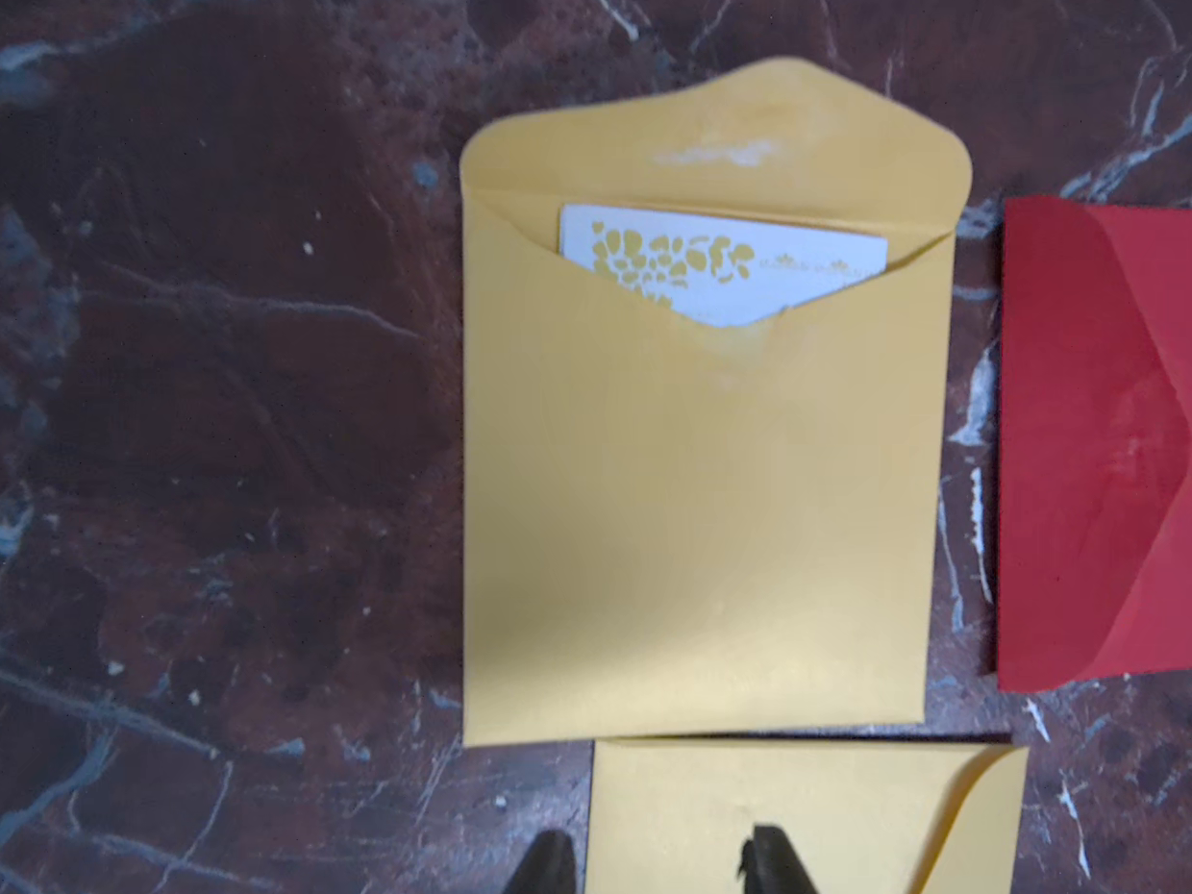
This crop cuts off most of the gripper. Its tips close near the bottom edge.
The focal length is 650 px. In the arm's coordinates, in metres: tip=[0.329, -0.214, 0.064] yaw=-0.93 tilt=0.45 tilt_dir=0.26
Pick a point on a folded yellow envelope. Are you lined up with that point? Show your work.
Folded yellow envelope: at (880, 834)
Going straight down, the gripper lands at: (618, 719)
Gap right in the image: about 0.065 m
Gap up in the image: about -0.033 m
Image right, in the arm's axes = (cos(yaw), sin(yaw)) = (cos(-0.93), sin(-0.93)) = (0.598, -0.802)
Image up, in the arm's axes = (-sin(yaw), cos(yaw)) = (0.802, 0.598)
Move = gap right * image right + gap up * image up = 0.065 * (0.598, -0.802) + (-0.033) * (0.802, 0.598) = (0.012, -0.072) m
Goal = tip + move = (0.329, -0.214) + (0.012, -0.072) = (0.341, -0.286) m
Length of the move = sqrt(0.012^2 + (-0.072)^2) = 0.073 m
Lined up (within 0.02 m)? 0.073 >= 0.02, so no
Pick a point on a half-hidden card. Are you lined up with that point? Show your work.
Half-hidden card: at (723, 265)
Going straight down, the gripper lands at: (618, 719)
Gap right in the image: about 0.023 m
Gap up in the image: about 0.094 m
Image right, in the arm's axes = (cos(yaw), sin(yaw)) = (cos(-0.93), sin(-0.93)) = (0.598, -0.802)
Image up, in the arm's axes = (-sin(yaw), cos(yaw)) = (0.802, 0.598)
Move = gap right * image right + gap up * image up = 0.023 * (0.598, -0.802) + 0.094 * (0.802, 0.598) = (0.089, 0.038) m
Goal = tip + move = (0.329, -0.214) + (0.089, 0.038) = (0.418, -0.176) m
Length of the move = sqrt(0.089^2 + 0.038^2) = 0.097 m
Lined up (within 0.02 m)? 0.097 >= 0.02, so no
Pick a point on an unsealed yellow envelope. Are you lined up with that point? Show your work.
Unsealed yellow envelope: at (701, 483)
Going straight down, the gripper lands at: (618, 719)
Gap right in the image: about 0.018 m
Gap up in the image: about 0.050 m
Image right, in the arm's axes = (cos(yaw), sin(yaw)) = (cos(-0.93), sin(-0.93)) = (0.598, -0.802)
Image up, in the arm's axes = (-sin(yaw), cos(yaw)) = (0.802, 0.598)
Move = gap right * image right + gap up * image up = 0.018 * (0.598, -0.802) + 0.050 * (0.802, 0.598) = (0.051, 0.015) m
Goal = tip + move = (0.329, -0.214) + (0.051, 0.015) = (0.380, -0.199) m
Length of the move = sqrt(0.051^2 + 0.015^2) = 0.053 m
Lined up (within 0.02 m)? 0.053 >= 0.02, so no
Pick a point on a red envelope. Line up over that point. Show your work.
Red envelope: at (1179, 443)
Going straight down, the gripper lands at: (618, 719)
Gap right in the image: about 0.144 m
Gap up in the image: about 0.059 m
Image right, in the arm's axes = (cos(yaw), sin(yaw)) = (cos(-0.93), sin(-0.93)) = (0.598, -0.802)
Image up, in the arm's axes = (-sin(yaw), cos(yaw)) = (0.802, 0.598)
Move = gap right * image right + gap up * image up = 0.144 * (0.598, -0.802) + 0.059 * (0.802, 0.598) = (0.133, -0.080) m
Goal = tip + move = (0.329, -0.214) + (0.133, -0.080) = (0.462, -0.294) m
Length of the move = sqrt(0.133^2 + (-0.080)^2) = 0.155 m
Already lined up (within 0.02 m)? 0.155 >= 0.02, so no
